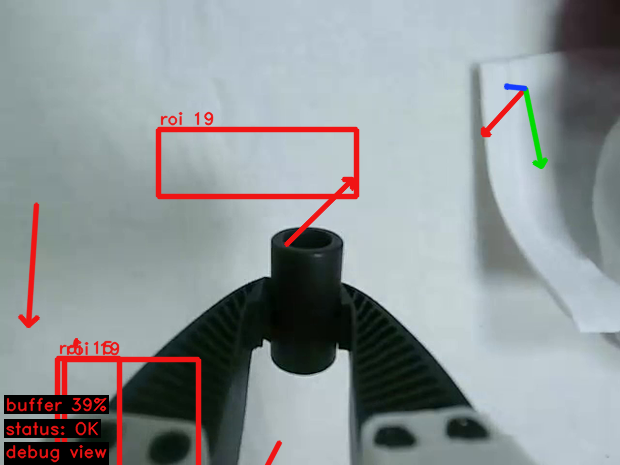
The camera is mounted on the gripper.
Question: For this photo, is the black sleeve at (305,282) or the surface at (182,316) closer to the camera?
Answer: black sleeve at (305,282)

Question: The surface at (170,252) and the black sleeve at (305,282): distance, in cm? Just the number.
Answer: 7.4

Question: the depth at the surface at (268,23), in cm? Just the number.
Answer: 15.9

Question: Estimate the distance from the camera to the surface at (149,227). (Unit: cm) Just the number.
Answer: 16.9

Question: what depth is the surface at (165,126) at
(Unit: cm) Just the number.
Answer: 16.3

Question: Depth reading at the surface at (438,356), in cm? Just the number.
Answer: 18.6

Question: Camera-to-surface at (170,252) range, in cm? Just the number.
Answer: 17.1

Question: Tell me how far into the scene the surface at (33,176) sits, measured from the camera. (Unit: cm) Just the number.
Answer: 16.3

